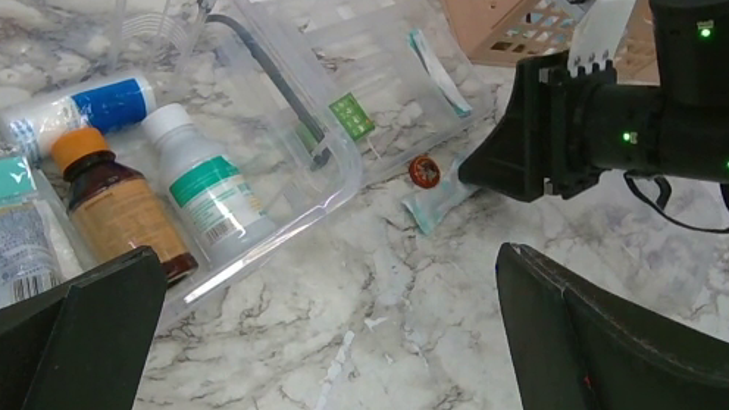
Relative to the brown bottle @ (113, 207), which way, left or right in the camera view, is the gripper's sideways misalignment?
right
Could a small rightward step, from the camera's view, help line the gripper up with the brown bottle @ (113, 207)?
no
